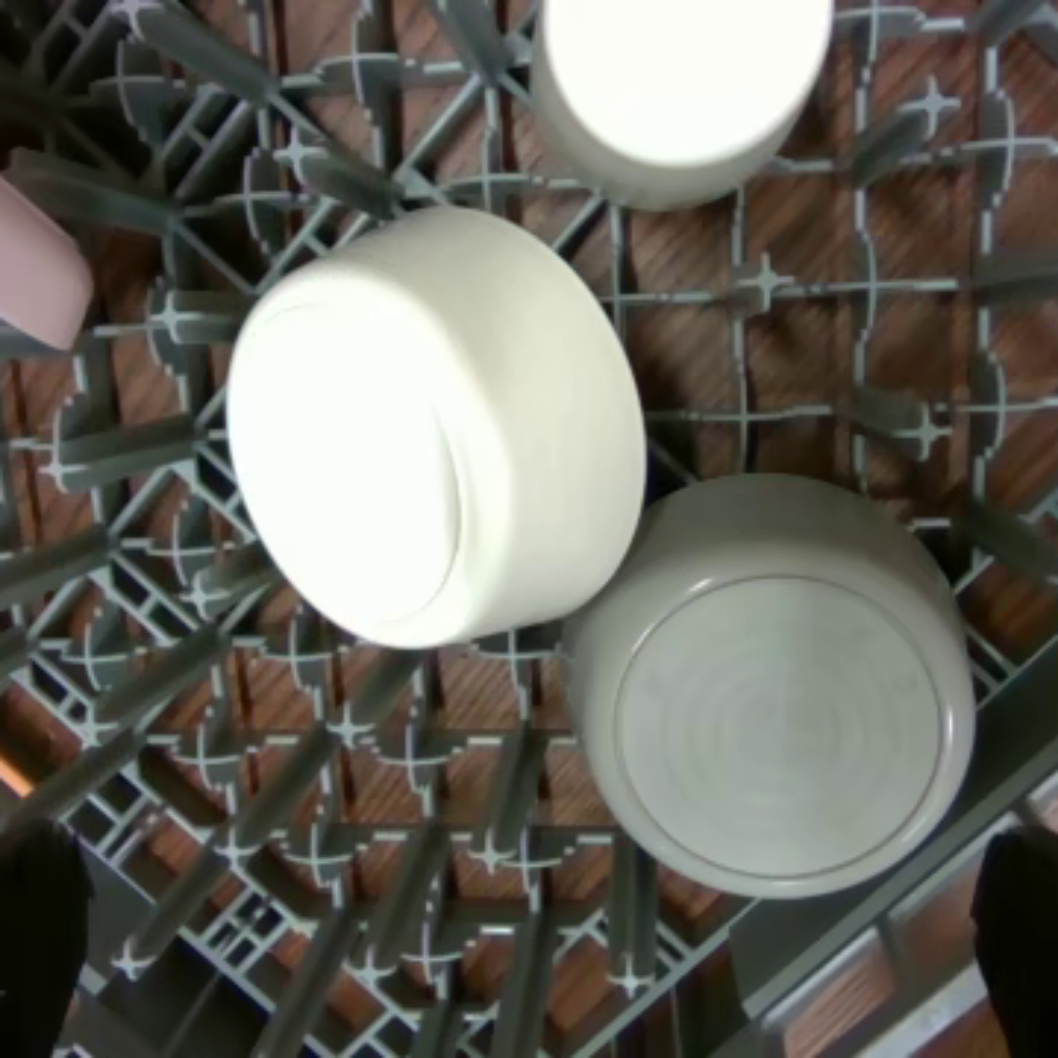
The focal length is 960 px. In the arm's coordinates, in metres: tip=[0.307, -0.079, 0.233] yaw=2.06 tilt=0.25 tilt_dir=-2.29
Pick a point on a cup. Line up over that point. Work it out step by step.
Cup: at (683, 86)
Going straight down, the gripper lands at: (584, 550)
Error right in the picture ≈ 0.018 m
Error up in the picture ≈ 0.102 m
Picture right, in the arm's axes = (cos(yaw), sin(yaw)) = (cos(2.06), sin(2.06)) = (-0.470, 0.883)
Picture up, in the arm's axes = (-sin(yaw), cos(yaw)) = (-0.883, -0.470)
Move = error right × picture right + error up × picture up = 0.018 × (-0.470, 0.883) + 0.102 × (-0.883, -0.470) = (-0.099, -0.032) m
New position = tip + move = (0.307, -0.079) + (-0.099, -0.032) = (0.208, -0.111) m
Length of the move = √((-0.099)² + (-0.032)²) = 0.104 m
Lined up before the move (within 0.02 m)? 0.104 ≥ 0.02, so no
